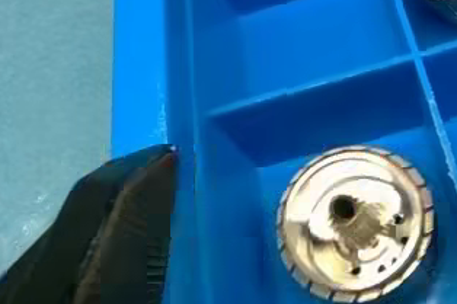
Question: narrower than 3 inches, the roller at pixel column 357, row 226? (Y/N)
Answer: Y

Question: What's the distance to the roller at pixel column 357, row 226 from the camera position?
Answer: 0.128 metres

